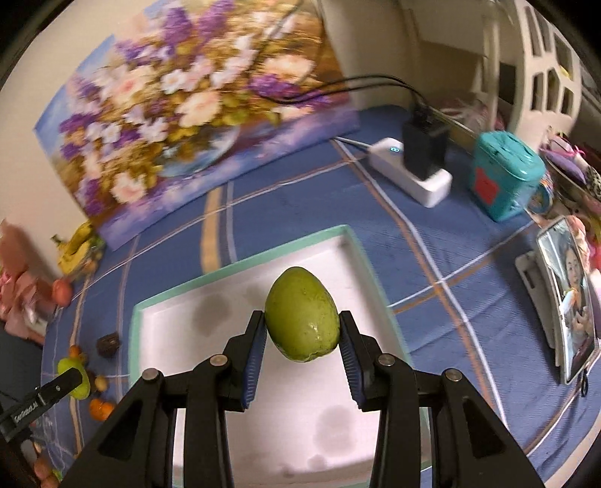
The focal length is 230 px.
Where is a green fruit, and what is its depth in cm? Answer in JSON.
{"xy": [301, 315], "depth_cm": 10.4}
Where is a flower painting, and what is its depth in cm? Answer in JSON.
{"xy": [165, 114], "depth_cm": 27.9}
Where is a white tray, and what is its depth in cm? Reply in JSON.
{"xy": [303, 433], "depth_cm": 15.7}
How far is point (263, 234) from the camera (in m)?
0.284
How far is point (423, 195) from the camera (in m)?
0.237
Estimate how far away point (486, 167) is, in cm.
18.1
